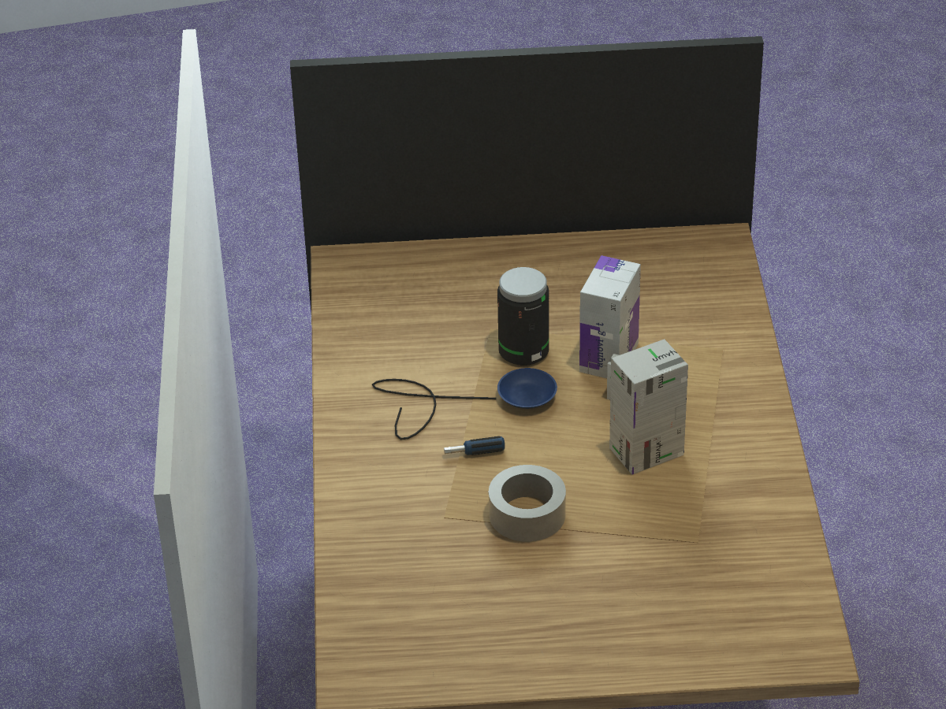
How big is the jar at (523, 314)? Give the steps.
True size ≈ 15.7 cm
Opposite edges: (523, 267), (523, 365)
Size in pixels = 365 - 267 = 98 px
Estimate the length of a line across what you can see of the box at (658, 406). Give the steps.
True size ≈ 11.1 cm
Opposite edges: (610, 405), (685, 407)
Size in pixels = sqrt((685 - 610)^2 + (407 - 405)^2) = 75 px
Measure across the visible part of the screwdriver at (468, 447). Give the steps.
True size ≈ 9.2 cm
Opposite edges: (444, 451), (504, 443)
Size in pixels = sqrt((504 - 444)^2 + (451 - 443)^2) = 61 px
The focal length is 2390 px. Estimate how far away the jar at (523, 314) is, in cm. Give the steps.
Distance = focal length * true size / size in pixels = 2390 * 15.7 / 98 = 382.9 cm
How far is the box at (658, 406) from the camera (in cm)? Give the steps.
Distance = focal length * true size / size in pixels = 2390 * 11.1 / 75 = 353.7 cm
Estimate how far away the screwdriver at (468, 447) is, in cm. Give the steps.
Distance = focal length * true size / size in pixels = 2390 * 9.2 / 61 = 360.5 cm
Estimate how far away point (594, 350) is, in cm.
373.6
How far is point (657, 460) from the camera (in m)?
3.602
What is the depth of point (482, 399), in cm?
373.1
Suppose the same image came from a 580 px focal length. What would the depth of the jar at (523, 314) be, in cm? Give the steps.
Distance = focal length * true size / size in pixels = 580 * 15.7 / 98 = 92.9 cm
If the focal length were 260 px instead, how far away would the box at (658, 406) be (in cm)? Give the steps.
Distance = focal length * true size / size in pixels = 260 * 11.1 / 75 = 38.5 cm
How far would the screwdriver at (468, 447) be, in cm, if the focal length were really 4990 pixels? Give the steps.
Distance = focal length * true size / size in pixels = 4990 * 9.2 / 61 = 752.6 cm
